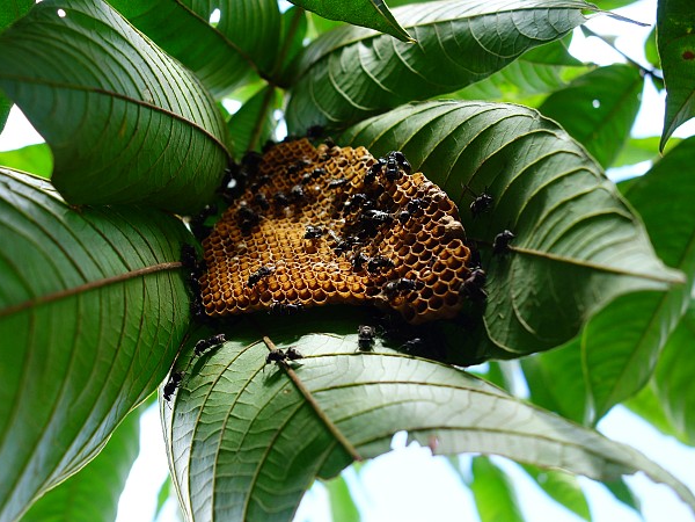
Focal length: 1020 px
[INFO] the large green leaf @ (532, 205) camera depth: 0.32 m
